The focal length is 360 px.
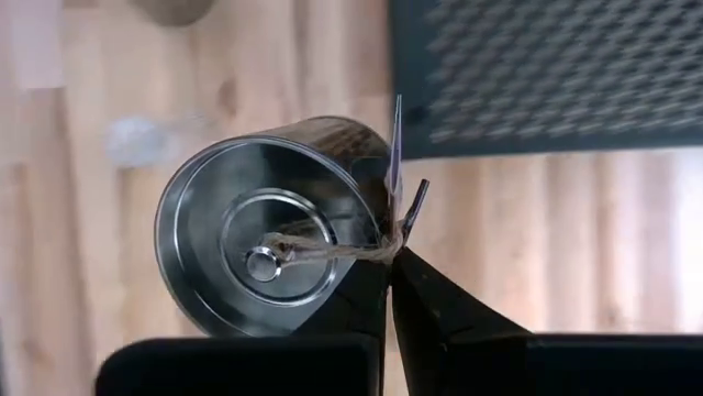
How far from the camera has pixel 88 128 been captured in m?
0.337

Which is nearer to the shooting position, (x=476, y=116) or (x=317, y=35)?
(x=476, y=116)

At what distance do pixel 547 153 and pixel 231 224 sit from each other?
0.167 metres

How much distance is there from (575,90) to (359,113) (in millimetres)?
181

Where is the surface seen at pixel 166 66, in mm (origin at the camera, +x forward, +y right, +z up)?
(331, -179, 124)

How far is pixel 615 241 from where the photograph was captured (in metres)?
0.328

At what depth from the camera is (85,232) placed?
1.123ft

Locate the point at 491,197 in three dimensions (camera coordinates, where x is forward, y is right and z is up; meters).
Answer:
(0.329, 0.124, 0.002)

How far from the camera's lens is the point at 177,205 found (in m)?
0.116

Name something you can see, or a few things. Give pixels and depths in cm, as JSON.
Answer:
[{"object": "silver tin can", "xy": [258, 257], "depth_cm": 11.7}]

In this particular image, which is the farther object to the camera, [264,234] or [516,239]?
[516,239]

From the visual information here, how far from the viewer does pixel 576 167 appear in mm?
325

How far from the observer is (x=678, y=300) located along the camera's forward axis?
330 mm

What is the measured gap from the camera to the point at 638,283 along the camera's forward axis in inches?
12.98

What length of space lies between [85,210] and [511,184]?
0.407 metres

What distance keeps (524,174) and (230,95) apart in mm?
283

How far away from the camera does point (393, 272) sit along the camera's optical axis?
0.291ft

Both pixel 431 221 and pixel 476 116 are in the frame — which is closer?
pixel 476 116
